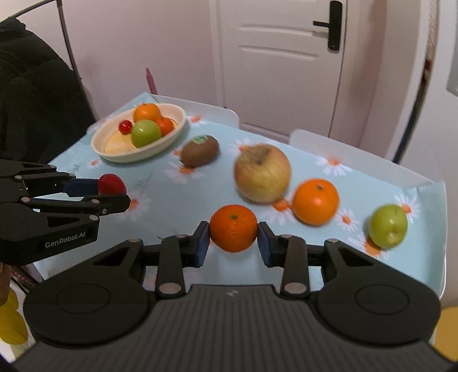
Query: to bring the green apple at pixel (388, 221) to the kiwi, closer to camera or farther from camera?
Result: Farther
Query: In the frame, is the green apple to the right or to the left of the kiwi?
Result: Right
Query: Assuming the green apple stays put, should the kiwi be carried down or up in the picture to reach it?
Result: Down
Query: Assess: is the kiwi too wide for a finger spread of 3 inches?
Result: No
